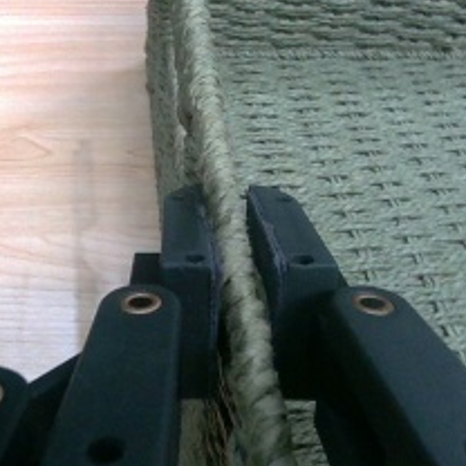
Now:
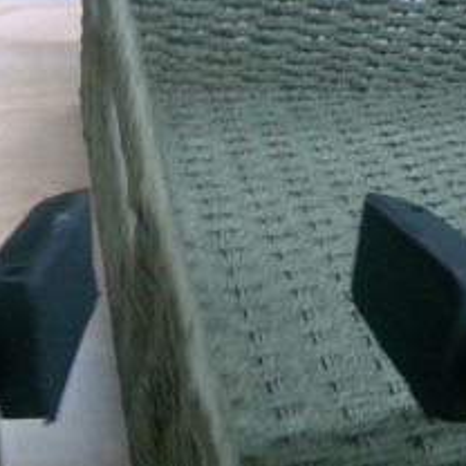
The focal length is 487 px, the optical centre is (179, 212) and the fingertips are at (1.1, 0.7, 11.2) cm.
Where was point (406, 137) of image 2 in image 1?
out of view
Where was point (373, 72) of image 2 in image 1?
[459, 30]
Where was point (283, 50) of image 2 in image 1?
[358, 3]
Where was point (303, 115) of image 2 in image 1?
[377, 75]
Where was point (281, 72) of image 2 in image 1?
[355, 29]
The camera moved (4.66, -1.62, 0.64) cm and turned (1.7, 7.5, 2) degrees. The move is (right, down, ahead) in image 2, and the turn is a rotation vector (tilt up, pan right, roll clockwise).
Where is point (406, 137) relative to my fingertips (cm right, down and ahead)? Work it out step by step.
In image 1: out of view, so can't triangulate
Depth by eye ≈ 30.6 cm
Right of the camera = (x − centre x) × depth ÷ focal length = (406 − 179) × 30.6 ÷ 487 = 14.3 cm
Down from the camera = (y − centre y) × depth ÷ focal length = (137 − 212) × 30.6 ÷ 487 = -4.7 cm
Offset = (right, down, depth) − fingertips = (14.3, -4.7, 30.6) − (1.1, 0.7, 11.2) = (13.2, -5.4, 19.4) cm
If I closed now, would that point be between the fingertips? no
